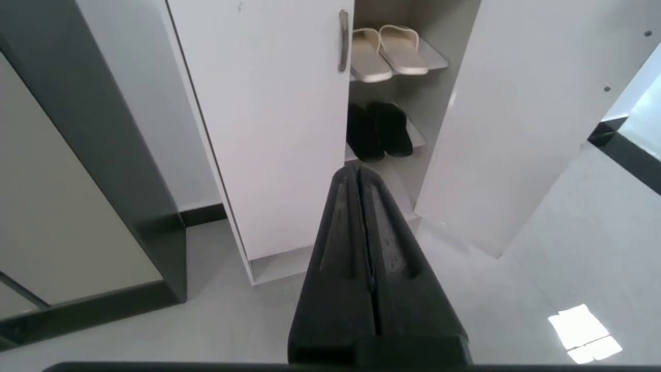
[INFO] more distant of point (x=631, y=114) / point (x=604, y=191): Point (x=631, y=114).
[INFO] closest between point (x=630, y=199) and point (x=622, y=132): Point (x=630, y=199).
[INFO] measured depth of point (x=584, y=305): 88.3 cm.
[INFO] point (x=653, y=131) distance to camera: 128.9 cm.
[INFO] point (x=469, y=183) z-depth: 74.1 cm.
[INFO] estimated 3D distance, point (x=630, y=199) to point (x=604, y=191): 8.0 cm.
